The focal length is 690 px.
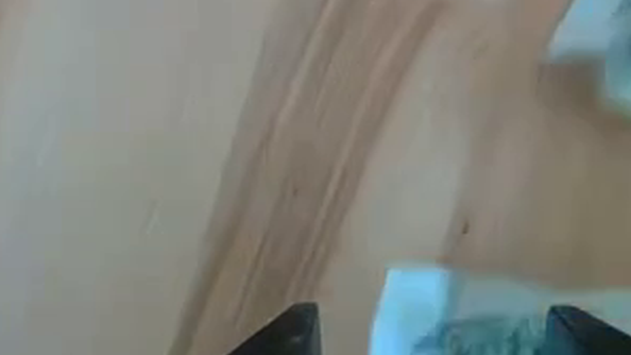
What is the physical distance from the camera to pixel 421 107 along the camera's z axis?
13.2cm

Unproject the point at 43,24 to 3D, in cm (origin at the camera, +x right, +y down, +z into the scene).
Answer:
(-5.0, -2.8, 13.4)

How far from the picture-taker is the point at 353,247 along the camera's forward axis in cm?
12.8

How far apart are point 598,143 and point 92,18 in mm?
99

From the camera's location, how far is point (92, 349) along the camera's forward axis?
0.413 ft

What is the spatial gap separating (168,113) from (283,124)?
21 mm

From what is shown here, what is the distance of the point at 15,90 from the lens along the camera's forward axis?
13.2 centimetres

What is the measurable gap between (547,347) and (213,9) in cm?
8.6

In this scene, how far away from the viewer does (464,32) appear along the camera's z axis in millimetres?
134

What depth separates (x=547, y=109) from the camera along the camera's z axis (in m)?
0.13

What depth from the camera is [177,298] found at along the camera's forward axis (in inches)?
5.00

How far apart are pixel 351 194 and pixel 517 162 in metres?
0.03

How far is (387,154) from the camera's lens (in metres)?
0.13

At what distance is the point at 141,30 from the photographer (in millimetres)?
133

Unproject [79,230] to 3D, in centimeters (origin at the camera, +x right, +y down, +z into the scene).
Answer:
(-4.3, 1.0, 12.9)

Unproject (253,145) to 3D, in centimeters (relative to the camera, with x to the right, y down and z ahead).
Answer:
(-1.1, -0.6, 13.1)
